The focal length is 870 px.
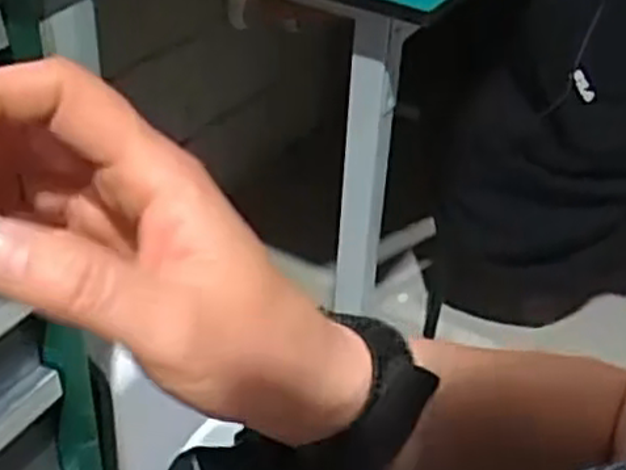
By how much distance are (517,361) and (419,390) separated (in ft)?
0.292

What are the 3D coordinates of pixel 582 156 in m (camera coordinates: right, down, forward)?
(0.362, -0.105, 1.156)

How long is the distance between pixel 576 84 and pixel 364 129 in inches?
11.09

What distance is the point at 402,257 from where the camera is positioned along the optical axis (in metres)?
1.627

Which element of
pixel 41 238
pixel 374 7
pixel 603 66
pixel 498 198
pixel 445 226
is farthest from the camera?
pixel 445 226

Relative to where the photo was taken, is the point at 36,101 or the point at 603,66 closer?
the point at 36,101

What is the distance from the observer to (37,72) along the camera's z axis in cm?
23.9

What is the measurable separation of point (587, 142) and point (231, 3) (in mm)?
829

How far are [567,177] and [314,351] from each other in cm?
100.3

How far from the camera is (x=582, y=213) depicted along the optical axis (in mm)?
1196

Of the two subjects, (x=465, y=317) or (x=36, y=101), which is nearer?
(x=36, y=101)

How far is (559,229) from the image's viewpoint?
4.017 ft

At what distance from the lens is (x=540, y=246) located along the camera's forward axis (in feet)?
4.129

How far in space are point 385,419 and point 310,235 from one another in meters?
1.277

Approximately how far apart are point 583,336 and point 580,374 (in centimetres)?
120.4

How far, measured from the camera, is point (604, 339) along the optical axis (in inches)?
60.39

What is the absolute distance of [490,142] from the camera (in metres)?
1.305

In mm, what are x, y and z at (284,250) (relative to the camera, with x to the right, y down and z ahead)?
(-52, 27, 1599)

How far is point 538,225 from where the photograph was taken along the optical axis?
49.06 inches

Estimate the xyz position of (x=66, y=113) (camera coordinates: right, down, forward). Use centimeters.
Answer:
(-6.8, -3.3, 24.3)

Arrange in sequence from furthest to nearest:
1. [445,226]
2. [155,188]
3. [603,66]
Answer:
[445,226]
[603,66]
[155,188]

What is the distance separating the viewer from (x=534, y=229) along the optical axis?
1251 mm

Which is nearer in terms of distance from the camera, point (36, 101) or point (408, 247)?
point (36, 101)
